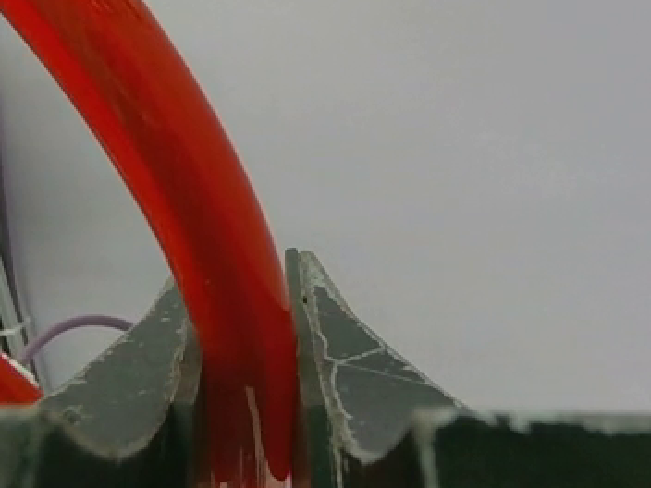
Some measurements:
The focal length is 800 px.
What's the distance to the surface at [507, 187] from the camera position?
632mm
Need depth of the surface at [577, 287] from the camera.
647mm
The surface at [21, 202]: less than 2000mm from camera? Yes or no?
yes
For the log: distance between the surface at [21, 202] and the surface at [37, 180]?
29mm
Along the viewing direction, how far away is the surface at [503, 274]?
654mm
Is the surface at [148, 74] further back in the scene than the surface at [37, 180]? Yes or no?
no
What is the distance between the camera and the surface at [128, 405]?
78mm
